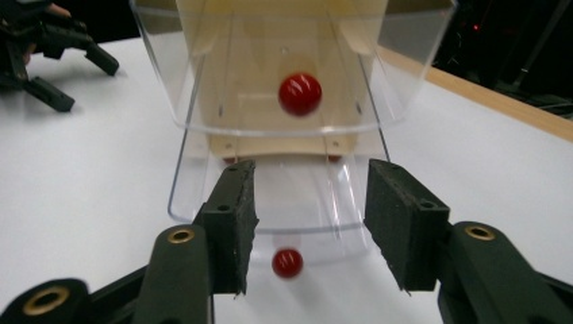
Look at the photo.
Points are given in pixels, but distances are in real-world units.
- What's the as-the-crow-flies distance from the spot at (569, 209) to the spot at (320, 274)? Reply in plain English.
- Looks like 21.3 centimeters.
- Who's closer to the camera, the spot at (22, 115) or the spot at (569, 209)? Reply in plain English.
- Looks like the spot at (569, 209).
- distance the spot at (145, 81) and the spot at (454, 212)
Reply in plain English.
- 38.6 centimeters
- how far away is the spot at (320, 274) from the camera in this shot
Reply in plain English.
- Around 18.8 centimeters.
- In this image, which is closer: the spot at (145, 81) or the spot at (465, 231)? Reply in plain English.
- The spot at (465, 231), by the look of it.
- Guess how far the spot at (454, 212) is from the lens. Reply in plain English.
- 23.0 centimeters.
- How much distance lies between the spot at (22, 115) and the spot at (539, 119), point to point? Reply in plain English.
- roughly 61.4 centimeters
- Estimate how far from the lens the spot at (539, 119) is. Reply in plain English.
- Roughly 37.0 centimeters.
